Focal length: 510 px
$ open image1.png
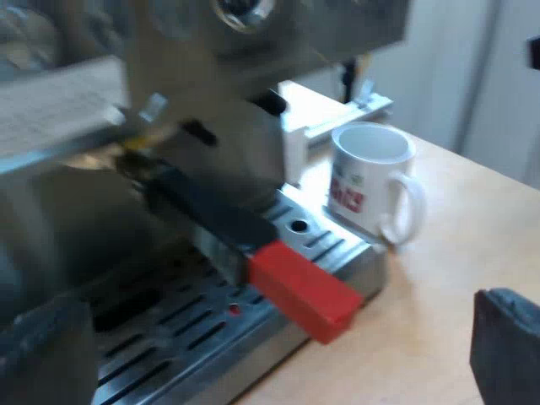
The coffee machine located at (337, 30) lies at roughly 0.278 m from the camera.
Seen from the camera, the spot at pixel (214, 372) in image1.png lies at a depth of 0.334 m.
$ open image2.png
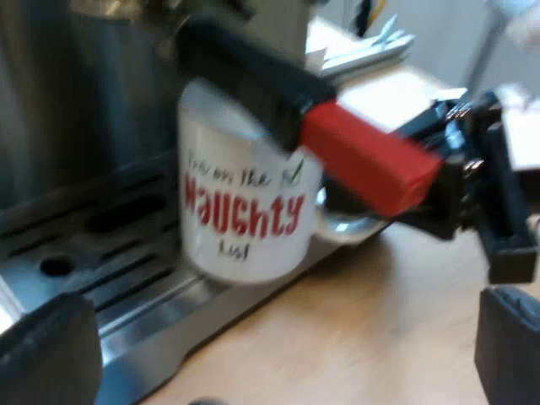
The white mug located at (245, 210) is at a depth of 0.263 m.
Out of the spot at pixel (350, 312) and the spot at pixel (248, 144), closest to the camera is the spot at pixel (248, 144).
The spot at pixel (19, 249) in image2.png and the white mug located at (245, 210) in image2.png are 0.134 m apart.
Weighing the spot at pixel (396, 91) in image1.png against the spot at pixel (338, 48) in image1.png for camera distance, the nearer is the spot at pixel (338, 48) in image1.png.
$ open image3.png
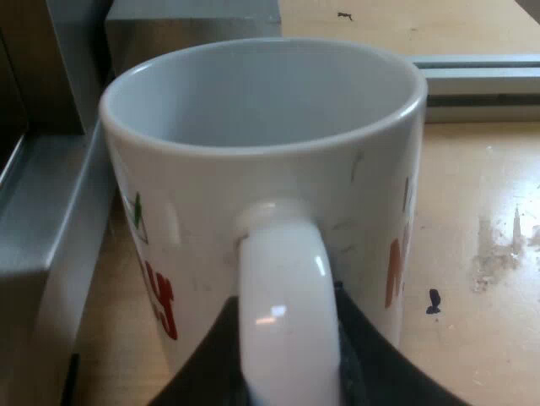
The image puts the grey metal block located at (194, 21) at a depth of 0.226 m.
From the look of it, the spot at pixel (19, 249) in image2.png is 0.291 m from the camera.
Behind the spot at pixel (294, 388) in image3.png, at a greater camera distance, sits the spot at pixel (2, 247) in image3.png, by 0.081 m.
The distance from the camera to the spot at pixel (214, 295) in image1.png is 0.382 m.
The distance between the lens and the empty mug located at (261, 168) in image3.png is 0.104 m.
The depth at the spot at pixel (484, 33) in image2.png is 1.300 m.
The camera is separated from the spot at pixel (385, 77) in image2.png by 0.693 m.
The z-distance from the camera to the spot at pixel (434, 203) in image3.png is 0.259 m.
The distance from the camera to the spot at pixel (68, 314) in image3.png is 0.168 m.
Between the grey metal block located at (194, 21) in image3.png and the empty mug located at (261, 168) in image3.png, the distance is 0.147 m.
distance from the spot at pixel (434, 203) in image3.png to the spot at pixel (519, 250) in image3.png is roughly 0.044 m
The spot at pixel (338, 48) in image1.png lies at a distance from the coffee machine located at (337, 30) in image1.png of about 0.010 m.
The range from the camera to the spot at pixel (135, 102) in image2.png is 0.339 m.
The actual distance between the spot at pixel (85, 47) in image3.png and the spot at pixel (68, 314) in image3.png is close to 0.111 m.
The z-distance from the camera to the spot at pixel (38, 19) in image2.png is 0.262 m.
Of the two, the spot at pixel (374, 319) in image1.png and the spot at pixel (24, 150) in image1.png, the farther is the spot at pixel (374, 319) in image1.png.
